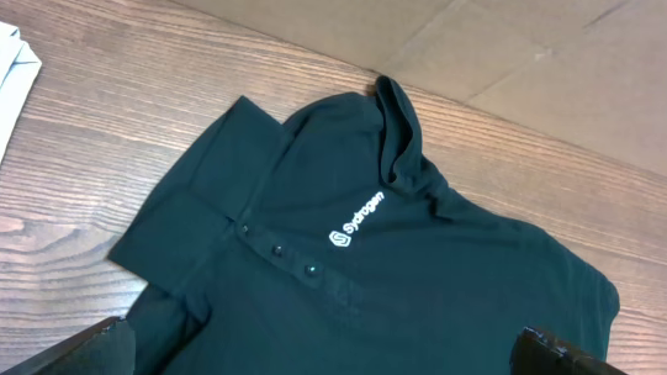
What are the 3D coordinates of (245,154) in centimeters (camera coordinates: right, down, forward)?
(-8.8, -3.2, 40.0)

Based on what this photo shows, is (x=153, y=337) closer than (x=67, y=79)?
Yes

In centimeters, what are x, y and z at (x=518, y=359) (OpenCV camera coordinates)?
(4.3, 4.0, 9.3)

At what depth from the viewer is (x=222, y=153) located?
39.2 cm

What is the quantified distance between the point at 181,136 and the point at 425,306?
1.042 feet

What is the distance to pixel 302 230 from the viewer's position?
0.409 m

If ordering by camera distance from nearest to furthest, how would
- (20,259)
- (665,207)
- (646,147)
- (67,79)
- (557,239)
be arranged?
1. (20,259)
2. (67,79)
3. (557,239)
4. (646,147)
5. (665,207)

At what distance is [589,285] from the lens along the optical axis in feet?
1.858

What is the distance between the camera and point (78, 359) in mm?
72

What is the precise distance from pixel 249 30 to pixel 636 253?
696mm

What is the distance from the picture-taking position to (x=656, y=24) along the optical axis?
40.5 centimetres

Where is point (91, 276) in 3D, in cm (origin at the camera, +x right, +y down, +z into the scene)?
(-20.0, 7.4, 32.4)

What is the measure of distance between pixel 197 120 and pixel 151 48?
87 mm

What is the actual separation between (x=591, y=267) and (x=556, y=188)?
0.411 feet

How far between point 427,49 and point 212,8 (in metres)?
0.244

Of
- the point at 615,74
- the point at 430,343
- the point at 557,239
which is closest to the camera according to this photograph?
the point at 430,343

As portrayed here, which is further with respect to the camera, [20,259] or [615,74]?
[615,74]

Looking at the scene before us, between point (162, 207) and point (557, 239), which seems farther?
point (557, 239)

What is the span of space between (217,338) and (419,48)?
37.7 cm

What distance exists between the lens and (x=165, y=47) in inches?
16.18

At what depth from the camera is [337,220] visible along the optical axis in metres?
0.425

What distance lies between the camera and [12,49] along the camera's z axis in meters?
0.318

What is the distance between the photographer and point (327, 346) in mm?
388
